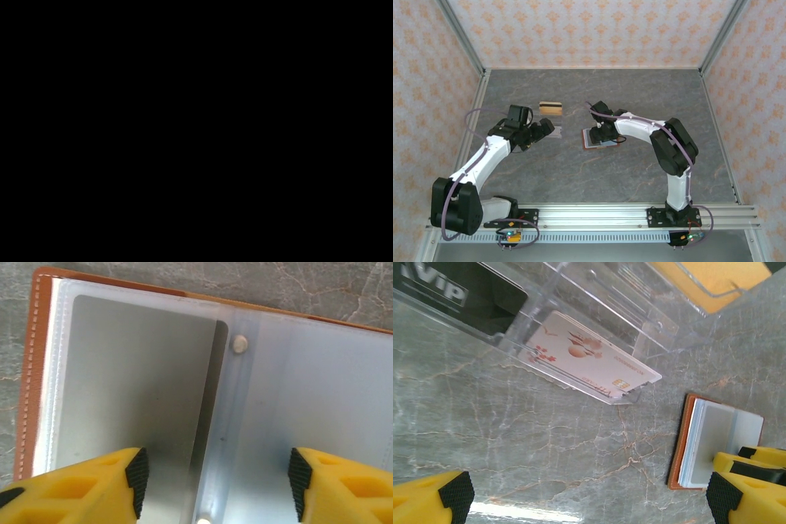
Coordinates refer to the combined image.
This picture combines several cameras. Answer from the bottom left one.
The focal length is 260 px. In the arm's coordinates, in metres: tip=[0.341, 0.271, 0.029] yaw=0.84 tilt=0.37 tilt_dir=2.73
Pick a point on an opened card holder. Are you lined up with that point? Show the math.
Opened card holder: at (322, 390)
Going straight down, the gripper lands at: (219, 455)
Gap right in the picture ≈ 0.036 m
Gap up in the picture ≈ 0.024 m
Picture right, in the arm's axes = (cos(yaw), sin(yaw)) = (cos(0.84), sin(0.84)) = (0.667, 0.745)
Picture up, in the arm's axes = (-sin(yaw), cos(yaw)) = (-0.745, 0.667)
Move = gap right × picture right + gap up × picture up = 0.036 × (0.667, 0.745) + 0.024 × (-0.745, 0.667) = (0.006, 0.043) m
New position = tip + move = (0.341, 0.271) + (0.006, 0.043) = (0.347, 0.314) m
Distance to move = √(0.006² + 0.043²) = 0.043 m
Lined up (within 0.02 m)? 0.043 ≥ 0.02, so no
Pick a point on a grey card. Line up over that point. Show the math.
Grey card: at (134, 383)
Going straight down, the gripper lands at: (219, 455)
Gap right in the picture ≈ -0.031 m
Gap up in the picture ≈ 0.026 m
Picture right, in the arm's axes = (cos(yaw), sin(yaw)) = (cos(0.84), sin(0.84)) = (0.667, 0.745)
Picture up, in the arm's axes = (-sin(yaw), cos(yaw)) = (-0.745, 0.667)
Move = gap right × picture right + gap up × picture up = -0.031 × (0.667, 0.745) + 0.026 × (-0.745, 0.667) = (-0.040, -0.006) m
New position = tip + move = (0.341, 0.271) + (-0.040, -0.006) = (0.301, 0.265) m
Distance to move = √((-0.040)² + (-0.006)²) = 0.040 m
Lined up before moving (within 0.02 m)? 0.040 ≥ 0.02, so no
